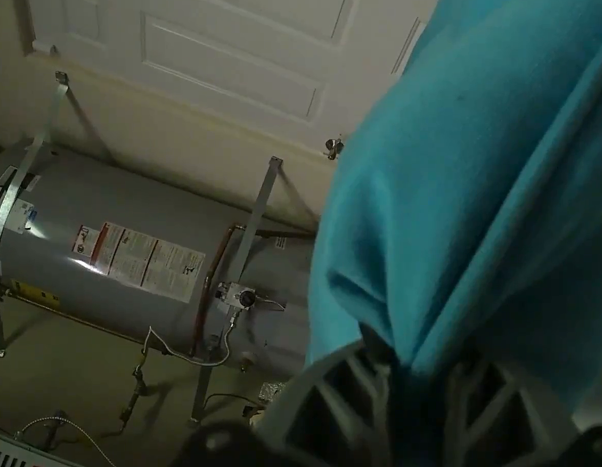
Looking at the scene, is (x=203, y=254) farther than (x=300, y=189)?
No

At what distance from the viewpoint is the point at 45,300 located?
194.4 cm

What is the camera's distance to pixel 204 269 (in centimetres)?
187.8

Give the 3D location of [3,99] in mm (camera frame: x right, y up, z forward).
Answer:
(-1243, 540, 2107)

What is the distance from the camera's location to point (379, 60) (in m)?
1.471

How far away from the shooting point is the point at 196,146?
202.2 centimetres

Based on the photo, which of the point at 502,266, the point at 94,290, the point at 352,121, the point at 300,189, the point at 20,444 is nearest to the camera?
the point at 502,266

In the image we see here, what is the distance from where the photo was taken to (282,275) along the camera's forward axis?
187.6 centimetres

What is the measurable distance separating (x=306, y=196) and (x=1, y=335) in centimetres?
137.2

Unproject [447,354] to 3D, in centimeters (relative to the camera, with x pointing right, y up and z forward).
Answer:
(3.2, -2.8, 10.9)

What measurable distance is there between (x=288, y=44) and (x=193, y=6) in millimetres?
306

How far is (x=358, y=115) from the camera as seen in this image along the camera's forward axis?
5.547 feet

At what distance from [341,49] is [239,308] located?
0.940 metres

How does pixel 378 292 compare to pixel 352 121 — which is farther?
pixel 352 121

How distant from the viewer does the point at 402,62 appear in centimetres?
145.0

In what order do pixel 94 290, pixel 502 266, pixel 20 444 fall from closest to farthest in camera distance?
pixel 502 266 < pixel 20 444 < pixel 94 290

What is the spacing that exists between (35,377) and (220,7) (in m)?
1.651

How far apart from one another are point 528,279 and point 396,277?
34mm

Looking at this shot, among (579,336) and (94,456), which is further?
(94,456)

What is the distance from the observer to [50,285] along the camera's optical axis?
1901 millimetres

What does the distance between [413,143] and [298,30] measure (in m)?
1.471

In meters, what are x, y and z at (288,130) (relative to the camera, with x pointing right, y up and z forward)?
(-0.055, 0.375, 1.857)

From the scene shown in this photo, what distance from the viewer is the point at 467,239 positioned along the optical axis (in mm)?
112
